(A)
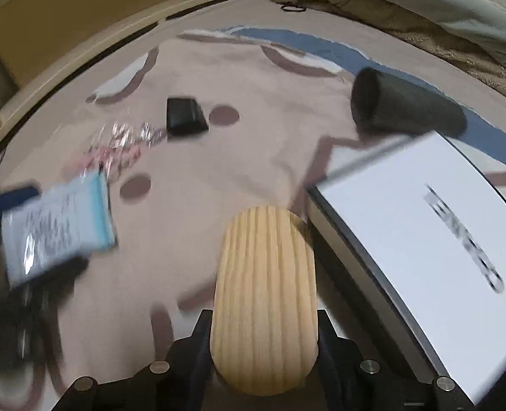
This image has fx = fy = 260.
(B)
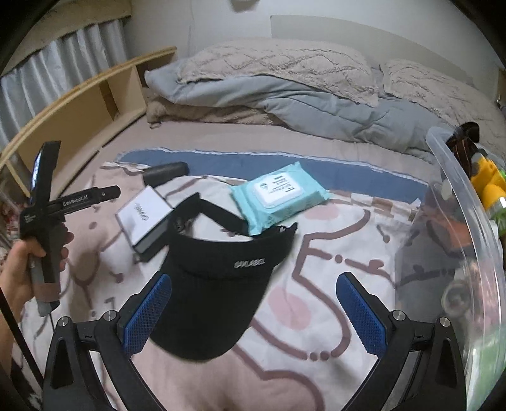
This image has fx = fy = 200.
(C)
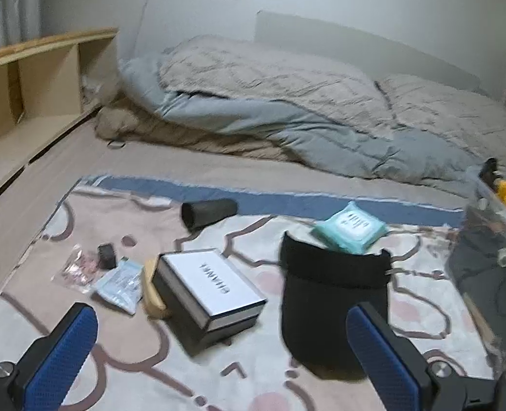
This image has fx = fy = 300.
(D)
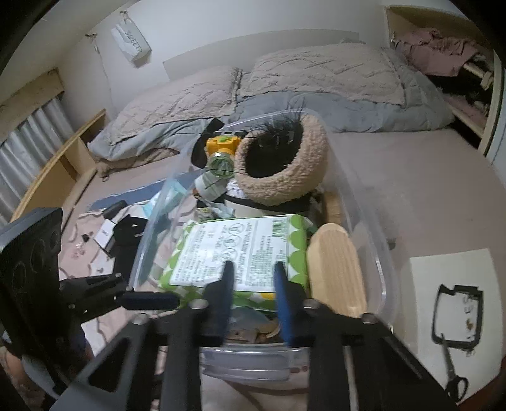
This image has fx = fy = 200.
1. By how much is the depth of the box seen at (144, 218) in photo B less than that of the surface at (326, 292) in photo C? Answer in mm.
77 mm.
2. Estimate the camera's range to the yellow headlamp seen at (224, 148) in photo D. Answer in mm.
303 mm.
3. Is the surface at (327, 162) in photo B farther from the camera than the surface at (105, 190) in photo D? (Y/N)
N.
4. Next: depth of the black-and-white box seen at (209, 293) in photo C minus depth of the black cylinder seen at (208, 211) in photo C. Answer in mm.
-175 mm.
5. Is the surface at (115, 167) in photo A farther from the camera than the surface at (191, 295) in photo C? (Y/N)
N.
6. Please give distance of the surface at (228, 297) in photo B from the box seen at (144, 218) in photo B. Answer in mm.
192 mm.
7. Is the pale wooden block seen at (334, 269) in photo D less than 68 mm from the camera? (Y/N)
N.
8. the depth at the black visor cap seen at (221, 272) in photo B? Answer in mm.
195 mm.
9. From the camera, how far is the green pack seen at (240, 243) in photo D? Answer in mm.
194 mm.
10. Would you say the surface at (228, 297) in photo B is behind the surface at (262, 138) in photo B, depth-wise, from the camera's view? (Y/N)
N.
